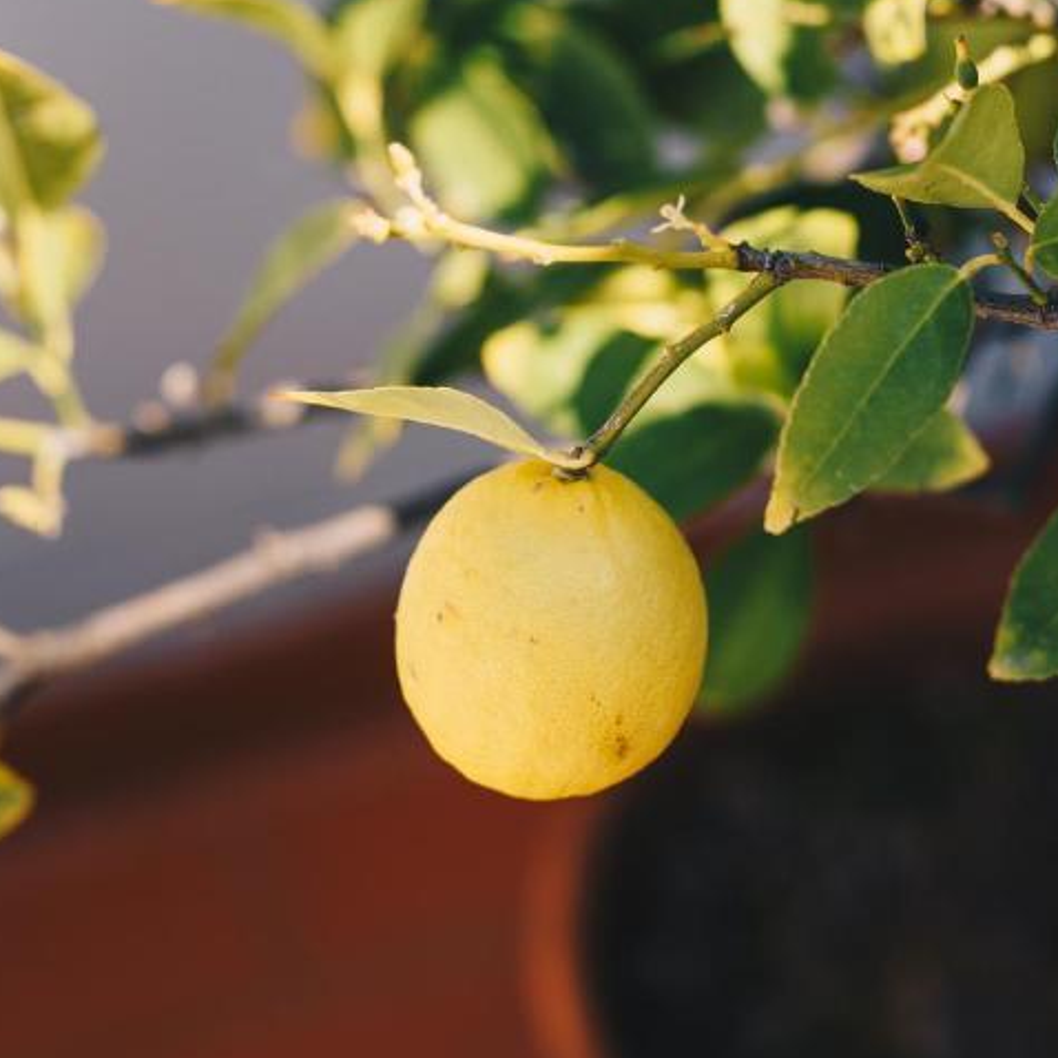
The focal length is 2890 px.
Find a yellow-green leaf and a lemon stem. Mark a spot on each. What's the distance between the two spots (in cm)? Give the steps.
Yellow-green leaf: at (434, 412), depth ≈ 48.7 cm
Lemon stem: at (667, 370), depth ≈ 50.0 cm
Difference in the image plane ≈ 4.0 cm
Depth difference = 50.0 - 48.7 = 1.3 cm
Distance = √(difference in the image plane² + depth difference²) = √(4.0² + 1.3²) = 4.2 cm
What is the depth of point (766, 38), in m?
0.721
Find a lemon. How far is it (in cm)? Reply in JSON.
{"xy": [552, 631], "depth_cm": 51.2}
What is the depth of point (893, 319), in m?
0.515
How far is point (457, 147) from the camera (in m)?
0.830
